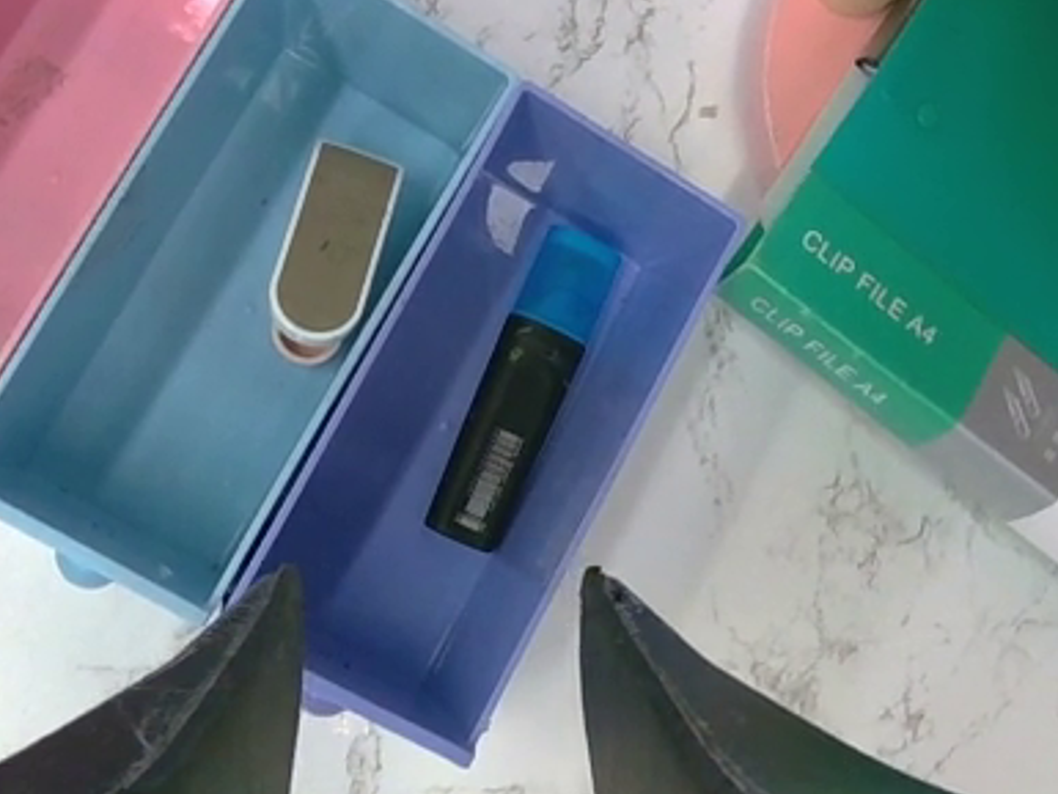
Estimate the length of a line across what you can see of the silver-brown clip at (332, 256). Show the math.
Physical span ≈ 2.7 cm
Endpoints: (284, 241), (375, 270)
Span in pixels = sqrt((375 - 284)^2 + (270 - 241)^2) = 96 px
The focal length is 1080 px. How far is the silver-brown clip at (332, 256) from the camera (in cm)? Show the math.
Distance = focal length * physical span / span in pixels = 1080 * 2.7 / 96 = 30.4 cm
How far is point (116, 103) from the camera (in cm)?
33.8
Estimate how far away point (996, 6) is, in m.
0.335
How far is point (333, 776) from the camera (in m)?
0.344
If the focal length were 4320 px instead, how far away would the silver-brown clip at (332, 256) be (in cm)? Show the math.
Distance = focal length * physical span / span in pixels = 4320 * 2.7 / 96 = 121.5 cm
